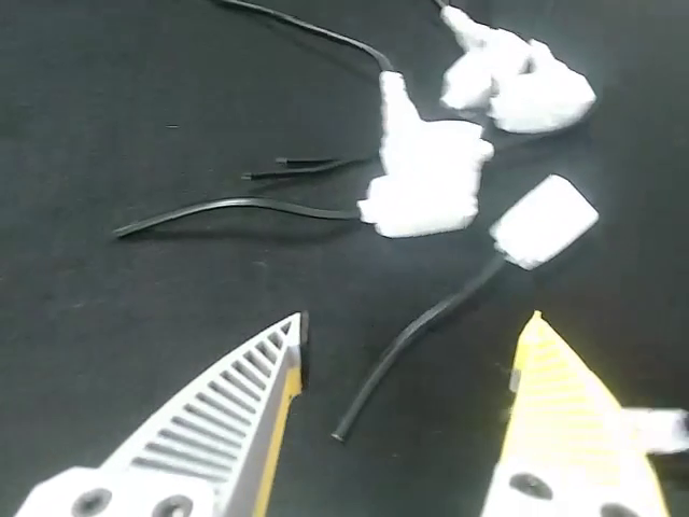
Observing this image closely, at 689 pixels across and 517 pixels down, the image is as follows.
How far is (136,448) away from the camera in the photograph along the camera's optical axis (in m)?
0.08

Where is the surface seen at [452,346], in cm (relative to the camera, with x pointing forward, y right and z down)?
(24.6, 6.0, 4.7)

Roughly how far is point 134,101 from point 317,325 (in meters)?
0.16

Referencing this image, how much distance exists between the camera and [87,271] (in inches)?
9.20

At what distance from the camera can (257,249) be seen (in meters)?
0.25

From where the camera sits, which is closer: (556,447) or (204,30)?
(556,447)

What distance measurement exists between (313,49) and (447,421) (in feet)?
0.75

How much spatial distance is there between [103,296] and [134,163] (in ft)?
0.24

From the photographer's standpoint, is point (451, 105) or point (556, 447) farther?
point (451, 105)

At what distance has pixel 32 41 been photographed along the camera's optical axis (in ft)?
0.91

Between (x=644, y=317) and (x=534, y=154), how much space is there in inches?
4.35

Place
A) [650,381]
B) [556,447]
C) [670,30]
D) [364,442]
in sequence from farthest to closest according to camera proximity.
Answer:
[670,30], [650,381], [364,442], [556,447]

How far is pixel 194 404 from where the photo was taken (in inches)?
3.68

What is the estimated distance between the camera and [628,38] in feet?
1.16

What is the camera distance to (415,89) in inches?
12.01

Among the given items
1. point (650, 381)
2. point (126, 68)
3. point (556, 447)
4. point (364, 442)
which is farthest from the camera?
point (126, 68)

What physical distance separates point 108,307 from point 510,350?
0.648 feet

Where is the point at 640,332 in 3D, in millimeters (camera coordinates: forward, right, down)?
(264, 165, 42)

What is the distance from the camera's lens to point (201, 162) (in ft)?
0.87

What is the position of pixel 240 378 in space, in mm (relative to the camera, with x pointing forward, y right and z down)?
(102, -19, 26)

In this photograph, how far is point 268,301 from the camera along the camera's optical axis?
0.792 feet

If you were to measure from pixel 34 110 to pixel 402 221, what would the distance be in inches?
8.04
